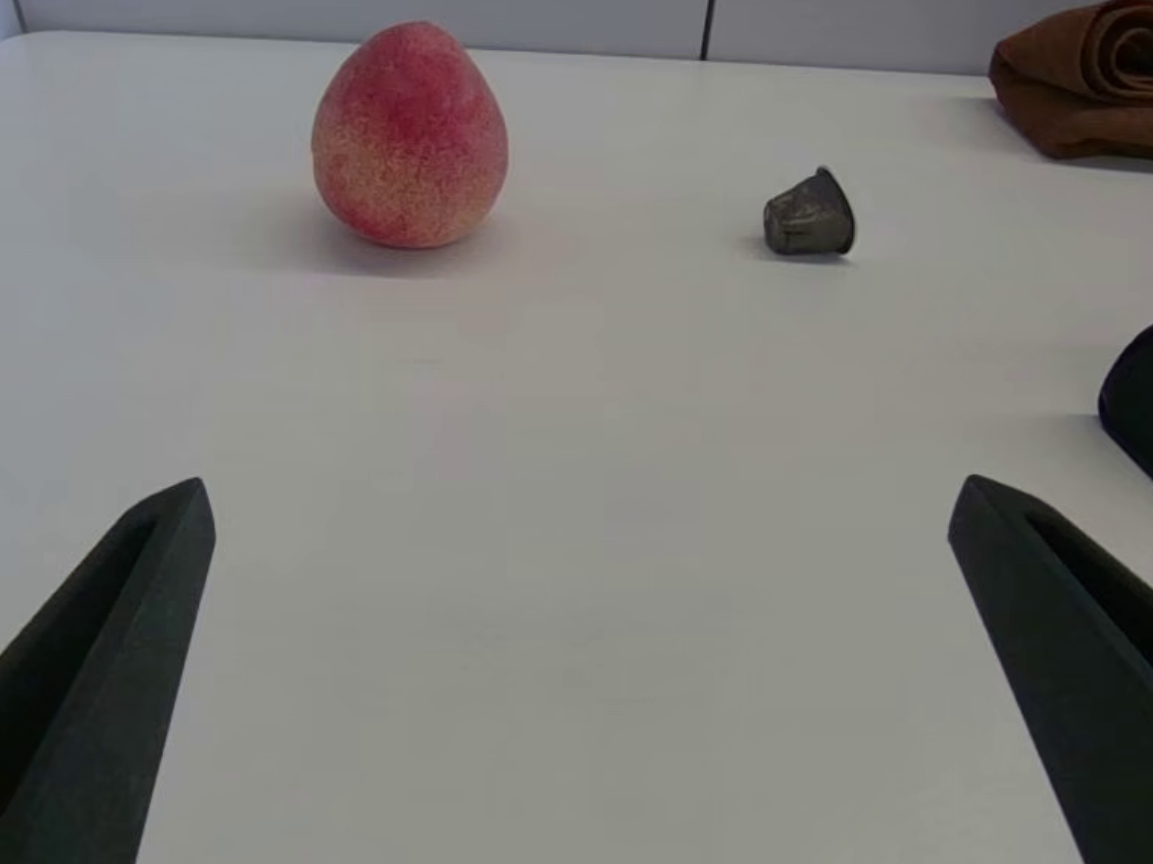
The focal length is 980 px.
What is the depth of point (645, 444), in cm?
29.9
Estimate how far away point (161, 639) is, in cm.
10.2
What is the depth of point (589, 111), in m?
0.515
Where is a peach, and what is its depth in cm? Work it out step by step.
Position in the image: (408, 134)
Edges: (358, 48), (454, 240)
Span in the image = √((454 - 358)² + (240 - 48)²) = 215 px
True span ≈ 7.4 cm
Depth = focal length · true span / span in the image = 980 · 7.4 / 215 = 33.7 cm
